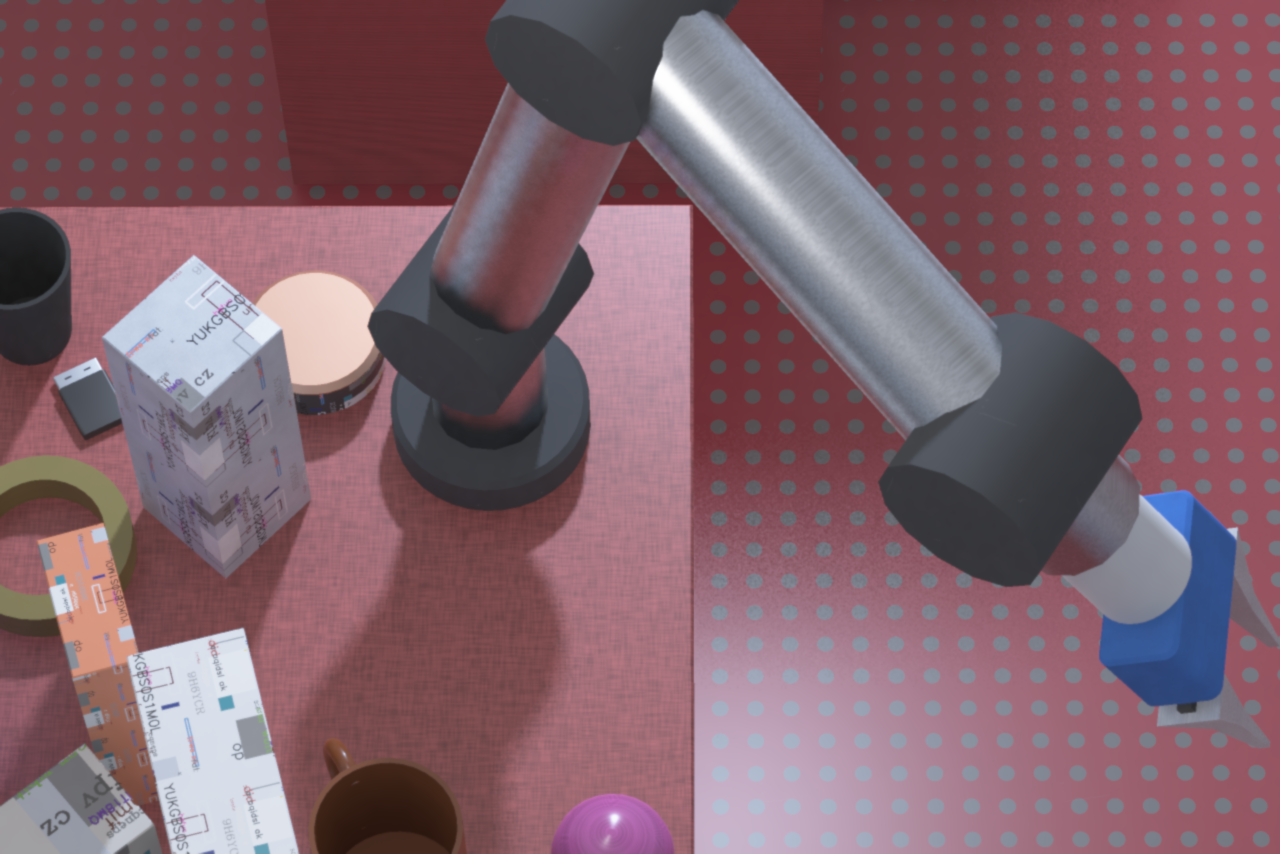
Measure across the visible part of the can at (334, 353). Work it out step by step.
Physical size: about 8.7 cm
Edge pixels: (301, 272), (355, 403)
Size in pixels = sqrt((355 - 301)^2 + (403 - 272)^2) = 142 px
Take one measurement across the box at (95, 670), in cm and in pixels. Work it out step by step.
Physical size: about 3.0 cm
Edge pixels: (72, 677), (127, 662)
Size in pixels = sqrt((127 - 72)^2 + (677 - 662)^2) = 57 px
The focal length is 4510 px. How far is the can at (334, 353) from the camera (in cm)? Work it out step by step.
Distance = focal length * physical size / size in pixels = 4510 * 8.7 / 142 = 276.3 cm
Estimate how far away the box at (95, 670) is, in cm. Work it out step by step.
Distance = focal length * physical size / size in pixels = 4510 * 3.0 / 57 = 237.4 cm
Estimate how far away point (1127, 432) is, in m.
2.18
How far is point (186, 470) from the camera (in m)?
2.56
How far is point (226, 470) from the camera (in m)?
2.56
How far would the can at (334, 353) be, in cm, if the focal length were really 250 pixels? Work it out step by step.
Distance = focal length * physical size / size in pixels = 250 * 8.7 / 142 = 15.3 cm
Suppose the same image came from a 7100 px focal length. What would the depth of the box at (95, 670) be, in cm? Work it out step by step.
Distance = focal length * physical size / size in pixels = 7100 * 3.0 / 57 = 373.7 cm
